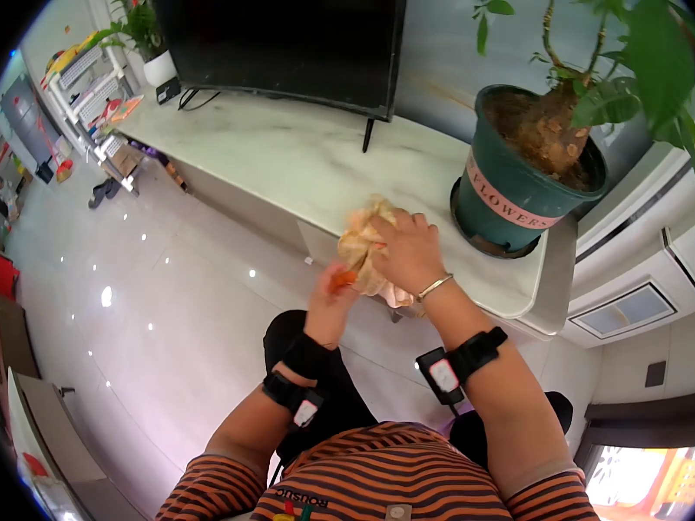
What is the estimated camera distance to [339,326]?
348 millimetres

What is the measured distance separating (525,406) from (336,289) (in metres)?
0.32

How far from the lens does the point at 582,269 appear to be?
1.473 feet

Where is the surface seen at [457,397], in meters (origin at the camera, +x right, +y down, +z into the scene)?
(0.120, 0.155, 0.253)

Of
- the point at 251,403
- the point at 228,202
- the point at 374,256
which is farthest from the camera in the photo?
the point at 228,202

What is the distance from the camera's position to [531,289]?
37.4 cm

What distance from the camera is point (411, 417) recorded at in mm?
696

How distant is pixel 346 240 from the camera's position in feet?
1.37

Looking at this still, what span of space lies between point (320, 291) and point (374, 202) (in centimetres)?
16.3

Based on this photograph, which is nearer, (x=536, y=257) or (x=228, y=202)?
(x=536, y=257)

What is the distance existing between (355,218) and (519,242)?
0.851 feet

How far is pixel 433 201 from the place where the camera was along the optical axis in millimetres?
448

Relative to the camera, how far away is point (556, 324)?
390mm

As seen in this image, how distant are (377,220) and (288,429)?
325 mm

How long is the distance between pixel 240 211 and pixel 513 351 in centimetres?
75.3

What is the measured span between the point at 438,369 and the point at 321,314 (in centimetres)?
16.4

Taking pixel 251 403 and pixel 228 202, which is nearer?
pixel 251 403

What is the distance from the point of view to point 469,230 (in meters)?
0.40

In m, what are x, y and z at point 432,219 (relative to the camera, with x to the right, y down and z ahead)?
(0.141, -0.069, 0.428)

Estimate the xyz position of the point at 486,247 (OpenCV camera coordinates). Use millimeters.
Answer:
(229, -21, 398)

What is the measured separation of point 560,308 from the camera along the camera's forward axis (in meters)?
0.39

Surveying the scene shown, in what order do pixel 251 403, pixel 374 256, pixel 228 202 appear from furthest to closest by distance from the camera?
pixel 228 202
pixel 374 256
pixel 251 403
